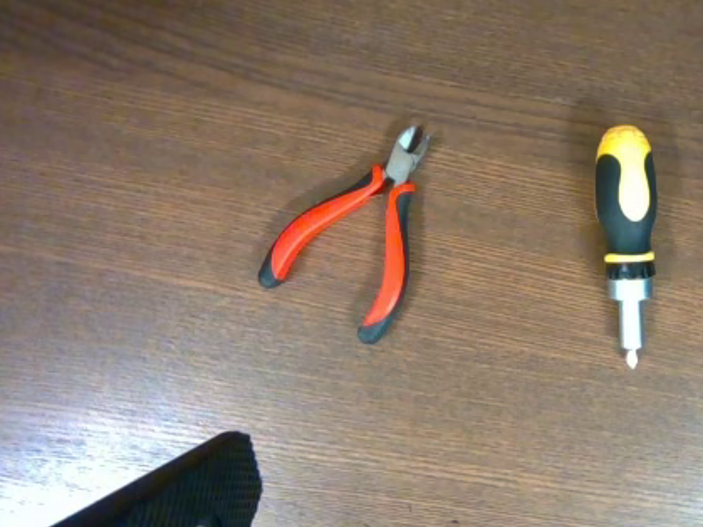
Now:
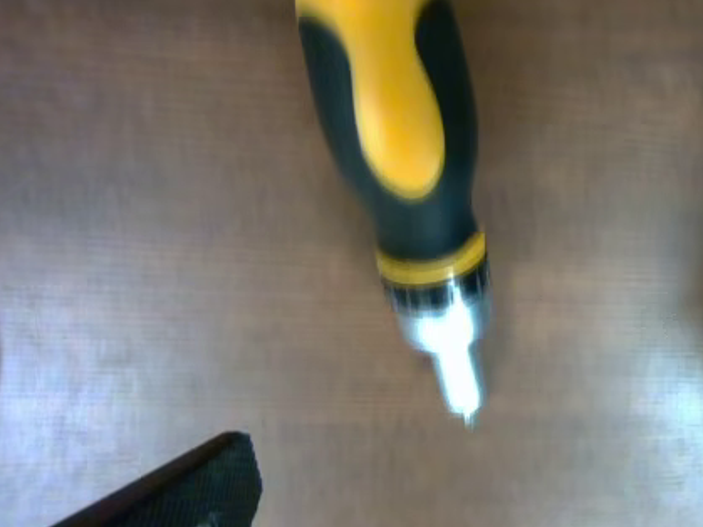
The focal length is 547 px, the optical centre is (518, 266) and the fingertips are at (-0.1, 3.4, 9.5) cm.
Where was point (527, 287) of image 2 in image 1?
[664, 294]
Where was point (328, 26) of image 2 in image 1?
[613, 156]
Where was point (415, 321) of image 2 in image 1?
[616, 281]
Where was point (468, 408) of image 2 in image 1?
[633, 347]
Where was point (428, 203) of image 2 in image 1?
[639, 225]
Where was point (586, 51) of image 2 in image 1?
[696, 187]
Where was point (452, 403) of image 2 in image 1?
[625, 345]
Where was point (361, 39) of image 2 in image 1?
[626, 161]
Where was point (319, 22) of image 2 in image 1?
[610, 155]
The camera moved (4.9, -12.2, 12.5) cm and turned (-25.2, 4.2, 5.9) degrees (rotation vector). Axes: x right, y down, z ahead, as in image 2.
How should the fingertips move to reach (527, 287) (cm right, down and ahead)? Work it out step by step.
Same point in image 1: (664, 294)
Lens distortion: small
Without the rotation = (664, 294) rotated by (25.2, -4.2, -5.9) degrees = (621, 29)
Disparity in y = 29 - 287 = -258 px
Pixels from centre = 29 - 266 = -237 px
Depth = (focal length * move down - pixels from centre * move ahead) / disparity = (547 * (-12.2) - (-237) * 12.5) / (-258) = (-6673.4 - (-2962.5)) / (-258) = -3710.9 / (-258) = 14.4 cm
Right of the camera = (x - centre x) * depth / focal length = (527 - 518) * 14.4 / 547 = 0.2 cm
Down from the camera = (y - centre y) * depth / focal length = (287 - 266) * 14.4 / 547 = 0.6 cm
Offset = (right, down, depth) - fingertips = (0.2, 0.6, 14.4) - (-0.1, 3.4, 9.5) = (0.3, -2.8, 4.9) cm
Is that point where the fingertips would close? no
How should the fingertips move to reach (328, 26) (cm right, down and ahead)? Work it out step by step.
Same point in image 1: (613, 156)
Lens distortion: small
Without the rotation = (613, 156) rotated by (25.2, -4.2, -5.9) degrees = (559, -147)
Disparity in x = 559 - 328 = 231 px
Pixels from centre = 559 - 518 = 41 px
Depth = (focal length * move right - pixels from centre * move ahead) / disparity = (547 * 4.9 - 41 * 12.5) / 231 = (2680.3 - 512.5) / 231 = 2167.8 / 231 = 9.4 cm
Right of the camera = (x - centre x) * depth / focal length = (328 - 518) * 9.4 / 547 = -3.3 cm
Down from the camera = (y - centre y) * depth / focal length = (26 - 266) * 9.4 / 547 = -4.1 cm
Offset = (right, down, depth) - fingertips = (-3.3, -4.1, 9.4) - (-0.1, 3.4, 9.5) = (-3.2, -7.5, -0.1) cm
Is that point where the fingertips would close? no
